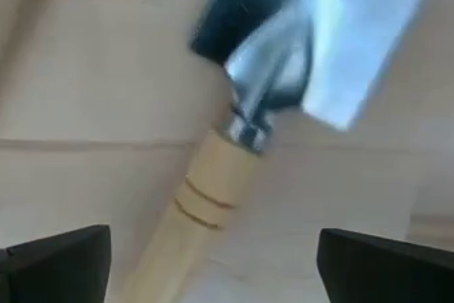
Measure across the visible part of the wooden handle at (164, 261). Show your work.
True span ≈ 1.5 cm
Endpoints: (145, 251), (188, 274)
Span in pixels = √((188 − 145)² + (274 − 251)²) = 49 px
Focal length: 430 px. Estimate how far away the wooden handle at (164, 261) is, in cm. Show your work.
Distance = focal length × true span ÷ span in pixels = 430 × 1.5 ÷ 49 = 13.2 cm
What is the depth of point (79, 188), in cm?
14.5
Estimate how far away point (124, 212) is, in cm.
14.6
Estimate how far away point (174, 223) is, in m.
0.126
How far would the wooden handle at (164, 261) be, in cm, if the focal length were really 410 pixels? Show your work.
Distance = focal length × true span ÷ span in pixels = 410 × 1.5 ÷ 49 = 12.6 cm
